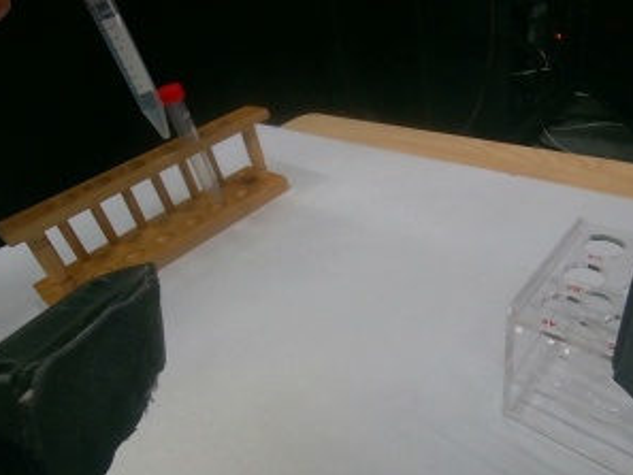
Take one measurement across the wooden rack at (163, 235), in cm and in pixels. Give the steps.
Real span ~ 21.7 cm
Edges: (40, 263), (263, 157)
Apparent span = sqrt((263 - 40)**2 + (263 - 157)**2) = 247 px
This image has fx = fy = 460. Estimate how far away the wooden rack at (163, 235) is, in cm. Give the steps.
Distance from the camera = focal length * real span / apparent span = 460 * 21.7 / 247 = 40.4 cm
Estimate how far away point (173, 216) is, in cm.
44.6
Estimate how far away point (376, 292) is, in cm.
32.5
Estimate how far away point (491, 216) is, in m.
0.37
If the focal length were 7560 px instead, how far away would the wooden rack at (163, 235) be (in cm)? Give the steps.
Distance from the camera = focal length * real span / apparent span = 7560 * 21.7 / 247 = 664.2 cm
